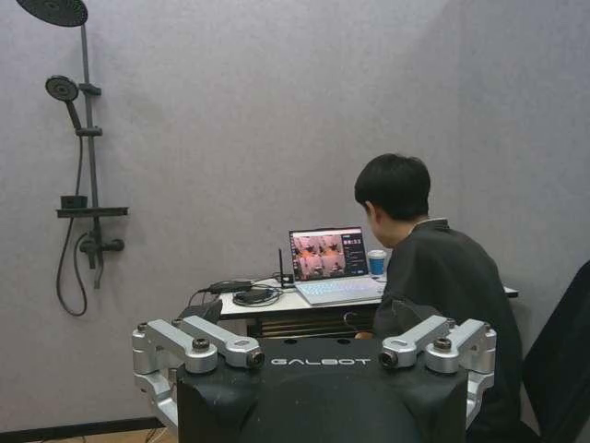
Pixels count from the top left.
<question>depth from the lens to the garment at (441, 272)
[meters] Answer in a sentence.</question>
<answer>In this image, the depth of the garment at (441, 272) is roughly 0.649 meters.</answer>
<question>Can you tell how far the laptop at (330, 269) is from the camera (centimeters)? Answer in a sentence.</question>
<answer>Relative to the camera, the laptop at (330, 269) sits at a depth of 128.8 centimeters.</answer>
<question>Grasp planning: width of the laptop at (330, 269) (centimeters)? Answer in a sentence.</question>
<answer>The breadth of the laptop at (330, 269) is about 31.3 centimeters.</answer>
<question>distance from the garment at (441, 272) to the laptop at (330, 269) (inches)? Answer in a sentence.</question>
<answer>A straight line from the garment at (441, 272) to the laptop at (330, 269) would be 26.1 inches long.</answer>
